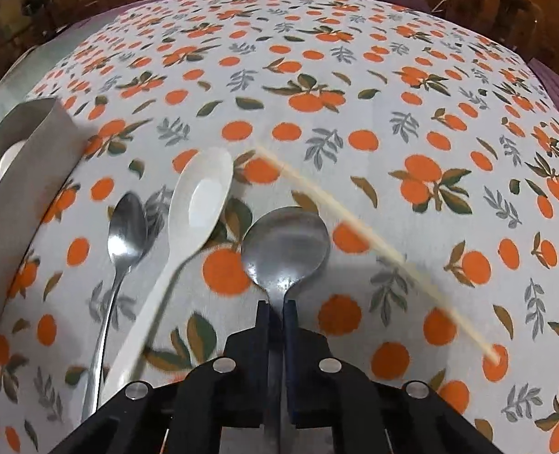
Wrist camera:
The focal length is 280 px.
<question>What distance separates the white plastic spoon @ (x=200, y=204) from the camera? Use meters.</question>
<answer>approx. 0.149 metres</answer>
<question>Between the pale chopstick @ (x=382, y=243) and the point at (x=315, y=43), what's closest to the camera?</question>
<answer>the pale chopstick @ (x=382, y=243)</answer>
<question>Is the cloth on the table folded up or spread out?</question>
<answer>Spread out flat</answer>
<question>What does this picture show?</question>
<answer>It shows two metal spoons, a white spoon and a thin pale stick on a cloth printed with orange shapes and dark leaves, seen from above a black gripper.</answer>
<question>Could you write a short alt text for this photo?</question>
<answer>Spoons and a pale stick on a patterned tablecloth, with black gripper jaws at the bottom edge.</answer>
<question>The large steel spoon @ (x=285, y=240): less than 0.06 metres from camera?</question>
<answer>no</answer>
